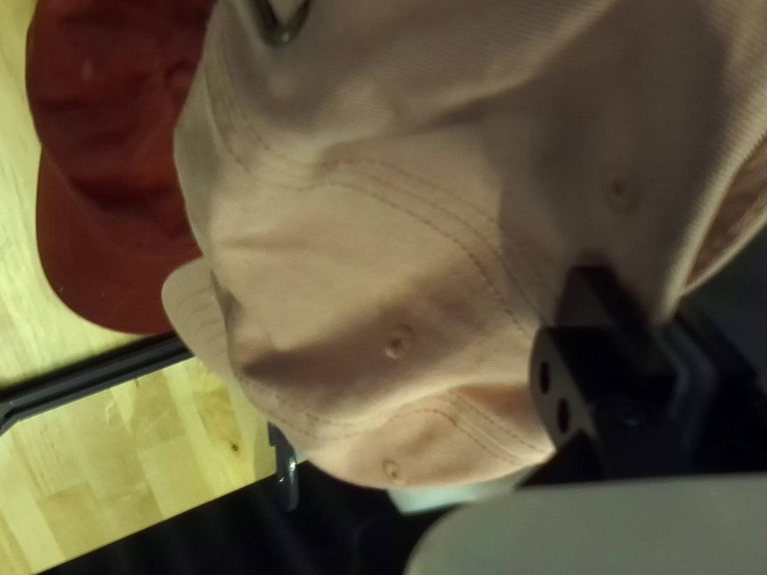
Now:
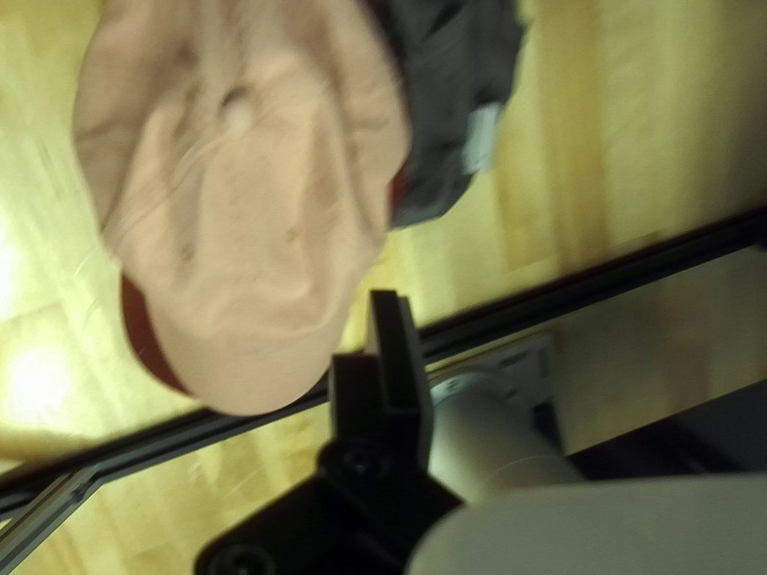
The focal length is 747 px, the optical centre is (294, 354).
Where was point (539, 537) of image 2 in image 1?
on the gripper
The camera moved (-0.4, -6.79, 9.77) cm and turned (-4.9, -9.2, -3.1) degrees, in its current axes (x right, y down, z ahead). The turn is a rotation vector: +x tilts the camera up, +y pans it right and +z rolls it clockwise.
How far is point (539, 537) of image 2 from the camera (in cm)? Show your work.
Same point in image 1: it moves with the camera, so can't triangulate
Estimated depth ≈ 7.2 cm
